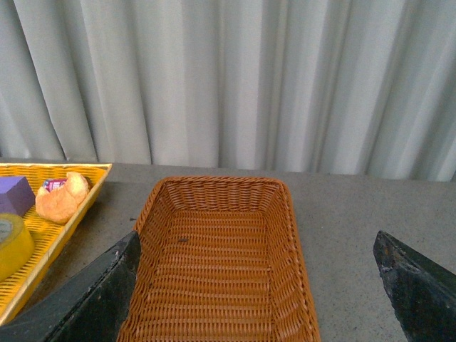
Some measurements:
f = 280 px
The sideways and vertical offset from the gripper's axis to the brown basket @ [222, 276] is 1.7 centimeters to the left and 26.3 centimeters down.
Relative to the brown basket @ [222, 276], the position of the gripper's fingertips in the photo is higher.
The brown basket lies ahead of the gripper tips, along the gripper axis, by 20.6 centimeters.
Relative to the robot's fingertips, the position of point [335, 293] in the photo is lower.
